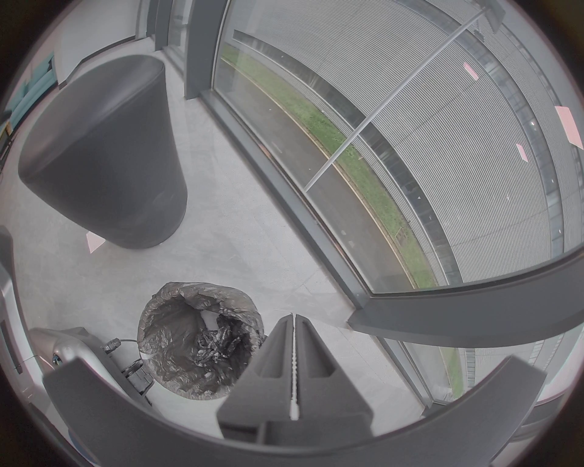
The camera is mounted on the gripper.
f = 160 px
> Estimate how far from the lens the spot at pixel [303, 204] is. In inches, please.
25.6 inches
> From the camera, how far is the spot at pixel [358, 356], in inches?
22.3 inches
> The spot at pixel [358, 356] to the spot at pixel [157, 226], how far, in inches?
35.3 inches
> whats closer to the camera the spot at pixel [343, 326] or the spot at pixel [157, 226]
the spot at pixel [157, 226]
